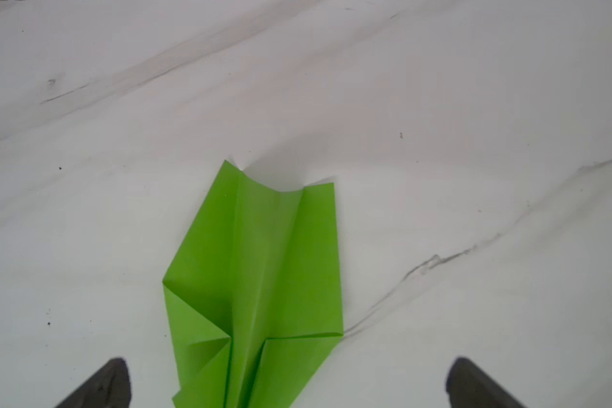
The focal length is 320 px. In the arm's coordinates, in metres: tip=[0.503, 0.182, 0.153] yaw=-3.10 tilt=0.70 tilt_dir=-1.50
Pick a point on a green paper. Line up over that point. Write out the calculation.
Green paper: at (247, 285)
Spot straight below the gripper: (289, 316)
Gap right in the image ≈ -0.027 m
Gap up in the image ≈ 0.021 m
Image right, in the arm's axes = (cos(yaw), sin(yaw)) = (cos(-3.10), sin(-3.10)) = (-0.999, -0.042)
Image up, in the arm's axes = (-sin(yaw), cos(yaw)) = (0.042, -0.999)
Move = gap right · image right + gap up · image up = -0.027 · (-0.999, -0.042) + 0.021 · (0.042, -0.999) = (0.028, -0.020) m
Target = tip + move = (0.503, 0.182) + (0.028, -0.020) = (0.531, 0.162) m
Distance to move = √(0.028² + (-0.020)²) = 0.034 m
Lined up to begin with (within 0.02 m)? 0.034 ≥ 0.02, so no
